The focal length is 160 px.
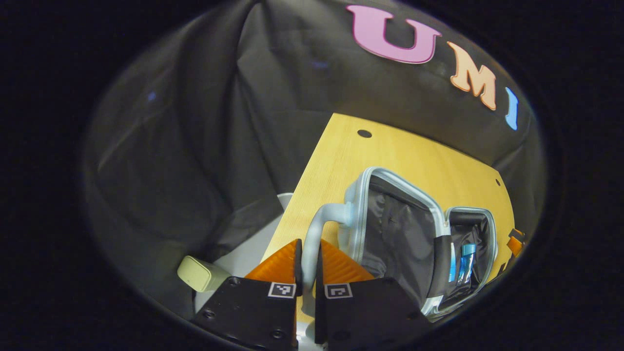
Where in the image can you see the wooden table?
[390, 151]

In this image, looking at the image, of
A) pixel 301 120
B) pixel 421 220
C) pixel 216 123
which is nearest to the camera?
pixel 421 220

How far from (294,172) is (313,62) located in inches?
25.60

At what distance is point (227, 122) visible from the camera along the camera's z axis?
0.471 m

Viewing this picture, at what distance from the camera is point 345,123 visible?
0.545 m

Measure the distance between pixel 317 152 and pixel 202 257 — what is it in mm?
803

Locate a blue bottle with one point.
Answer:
[467,263]

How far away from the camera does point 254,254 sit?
2.505 ft

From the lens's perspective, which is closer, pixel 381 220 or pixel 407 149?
pixel 381 220

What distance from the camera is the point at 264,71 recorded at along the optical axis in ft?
1.386

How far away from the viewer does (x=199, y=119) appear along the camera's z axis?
357 mm

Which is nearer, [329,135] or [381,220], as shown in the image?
[381,220]

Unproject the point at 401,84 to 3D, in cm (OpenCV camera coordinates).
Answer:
(31.6, -37.4, 38.2)

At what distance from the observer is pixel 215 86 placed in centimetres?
33.5

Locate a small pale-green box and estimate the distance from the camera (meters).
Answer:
[200,274], 0.436 meters

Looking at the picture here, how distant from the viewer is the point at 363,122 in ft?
1.839

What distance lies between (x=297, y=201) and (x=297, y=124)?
1.511ft

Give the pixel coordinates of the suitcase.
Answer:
(404,234)

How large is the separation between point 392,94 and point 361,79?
0.126 metres

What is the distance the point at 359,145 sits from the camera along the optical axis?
1.497ft

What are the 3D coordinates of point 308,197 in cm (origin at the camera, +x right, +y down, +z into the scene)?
(-0.6, 4.4, 32.4)
